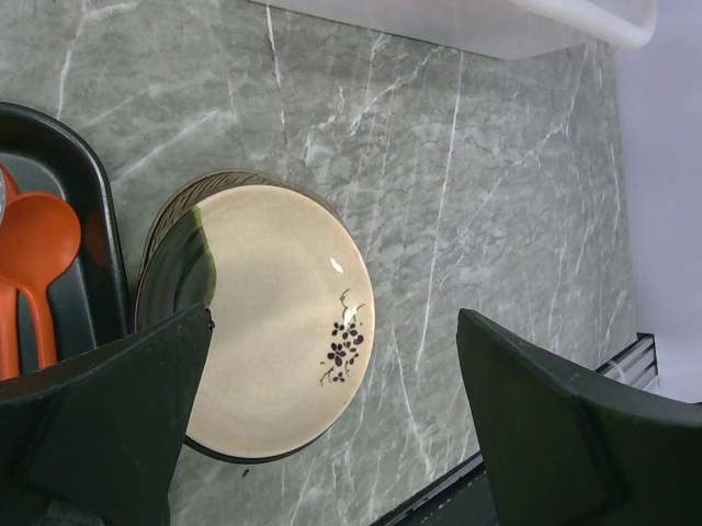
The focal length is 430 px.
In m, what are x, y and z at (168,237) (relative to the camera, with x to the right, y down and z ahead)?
(-0.088, -0.014, 0.208)

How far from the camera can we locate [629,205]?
67.3 cm

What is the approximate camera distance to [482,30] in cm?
34.9

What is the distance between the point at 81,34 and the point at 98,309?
142mm

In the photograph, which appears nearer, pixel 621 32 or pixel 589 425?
pixel 589 425

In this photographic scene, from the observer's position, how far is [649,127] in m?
0.656

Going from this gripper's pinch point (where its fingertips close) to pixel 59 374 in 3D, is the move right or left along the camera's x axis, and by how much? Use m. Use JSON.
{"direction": "left", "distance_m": 0.052}

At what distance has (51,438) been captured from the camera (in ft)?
0.231

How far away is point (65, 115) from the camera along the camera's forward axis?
0.214m

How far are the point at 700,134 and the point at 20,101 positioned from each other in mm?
789

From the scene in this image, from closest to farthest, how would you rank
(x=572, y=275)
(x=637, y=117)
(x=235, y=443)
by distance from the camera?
(x=235, y=443)
(x=572, y=275)
(x=637, y=117)

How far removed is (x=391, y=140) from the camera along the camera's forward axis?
35.2 cm

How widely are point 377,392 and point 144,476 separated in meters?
0.252

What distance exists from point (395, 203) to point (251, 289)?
0.155 meters

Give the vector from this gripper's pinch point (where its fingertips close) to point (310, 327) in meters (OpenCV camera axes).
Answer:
(-0.019, 0.021, 0.125)

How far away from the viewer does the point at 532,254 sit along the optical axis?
485 mm

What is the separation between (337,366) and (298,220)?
9.7cm

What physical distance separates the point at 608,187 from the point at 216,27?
584mm

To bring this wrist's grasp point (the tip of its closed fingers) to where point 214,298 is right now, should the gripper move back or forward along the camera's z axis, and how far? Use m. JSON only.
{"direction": "forward", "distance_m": 0.086}

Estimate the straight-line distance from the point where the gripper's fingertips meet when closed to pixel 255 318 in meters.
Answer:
0.114

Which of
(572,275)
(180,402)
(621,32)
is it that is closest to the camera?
(180,402)

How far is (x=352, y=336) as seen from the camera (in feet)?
0.947

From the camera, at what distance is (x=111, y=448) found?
88 mm

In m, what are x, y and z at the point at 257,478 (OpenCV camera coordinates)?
(-0.059, 0.137, 0.275)

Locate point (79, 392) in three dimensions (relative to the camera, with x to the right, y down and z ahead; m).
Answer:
(-0.049, 0.023, 0.078)

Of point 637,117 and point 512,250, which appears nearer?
point 512,250
